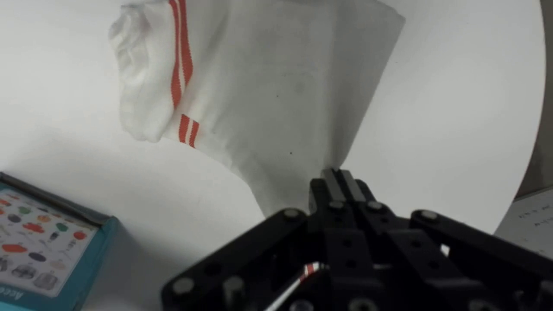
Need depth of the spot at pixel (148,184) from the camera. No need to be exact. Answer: 16 inches.
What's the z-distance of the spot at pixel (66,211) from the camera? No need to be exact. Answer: 16 inches.
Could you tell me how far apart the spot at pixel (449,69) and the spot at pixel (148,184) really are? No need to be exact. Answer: 16 inches.
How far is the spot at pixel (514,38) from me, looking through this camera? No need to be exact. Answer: 14 inches.
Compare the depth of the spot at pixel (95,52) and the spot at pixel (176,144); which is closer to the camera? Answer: The spot at pixel (95,52).
